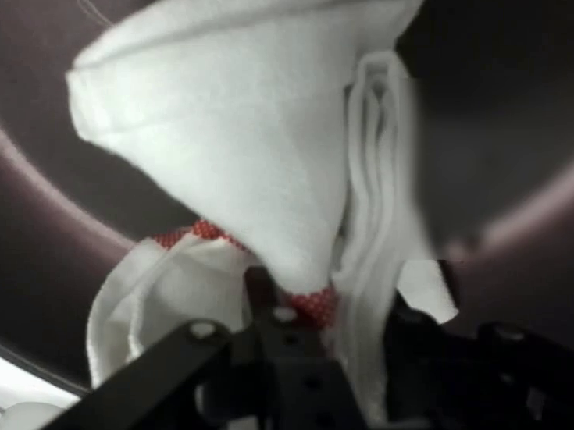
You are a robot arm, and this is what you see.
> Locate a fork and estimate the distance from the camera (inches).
I can't tell, because I don't see any fork.
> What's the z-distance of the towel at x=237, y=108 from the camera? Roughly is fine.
roughly 6 inches
